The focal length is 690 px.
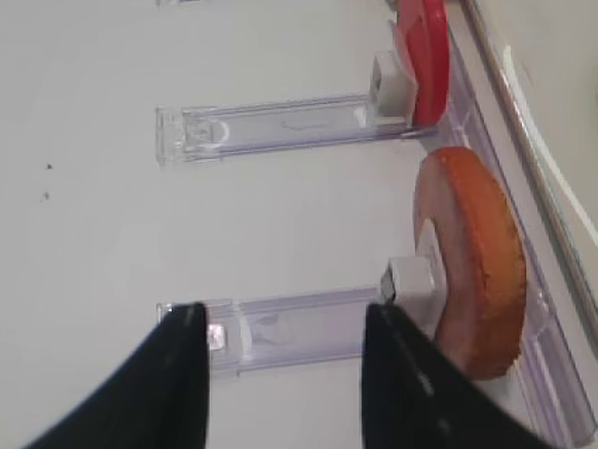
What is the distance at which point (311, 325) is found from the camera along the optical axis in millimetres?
315

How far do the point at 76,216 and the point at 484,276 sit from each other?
21.6 cm

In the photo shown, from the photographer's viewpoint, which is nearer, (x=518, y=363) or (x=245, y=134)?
(x=518, y=363)

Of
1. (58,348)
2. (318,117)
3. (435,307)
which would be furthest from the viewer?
(318,117)

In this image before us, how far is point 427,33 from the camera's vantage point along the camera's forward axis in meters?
0.307

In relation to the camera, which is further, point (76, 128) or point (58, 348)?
point (76, 128)

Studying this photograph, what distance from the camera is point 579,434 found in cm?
27.6

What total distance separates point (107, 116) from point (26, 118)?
0.047m

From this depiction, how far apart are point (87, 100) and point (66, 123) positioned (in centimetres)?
1.8

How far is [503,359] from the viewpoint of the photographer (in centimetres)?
23.7

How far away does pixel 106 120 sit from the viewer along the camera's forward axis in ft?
1.238

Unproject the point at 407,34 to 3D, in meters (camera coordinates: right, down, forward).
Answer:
(0.052, -0.092, 0.329)

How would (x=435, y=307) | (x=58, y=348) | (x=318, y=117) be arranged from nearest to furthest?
(x=435, y=307) < (x=58, y=348) < (x=318, y=117)

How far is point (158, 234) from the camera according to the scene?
1.124ft

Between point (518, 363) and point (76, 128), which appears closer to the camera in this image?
point (518, 363)

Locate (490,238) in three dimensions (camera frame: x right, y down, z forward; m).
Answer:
(0.061, 0.004, 0.222)

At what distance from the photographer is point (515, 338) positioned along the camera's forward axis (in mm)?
231

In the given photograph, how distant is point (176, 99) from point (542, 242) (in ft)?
0.673

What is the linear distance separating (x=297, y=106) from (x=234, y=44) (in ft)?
0.204

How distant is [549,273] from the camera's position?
0.315m

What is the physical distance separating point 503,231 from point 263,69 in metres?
0.207

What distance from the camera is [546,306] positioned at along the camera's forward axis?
300mm

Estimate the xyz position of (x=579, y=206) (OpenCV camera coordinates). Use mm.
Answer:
(130, -9, 327)
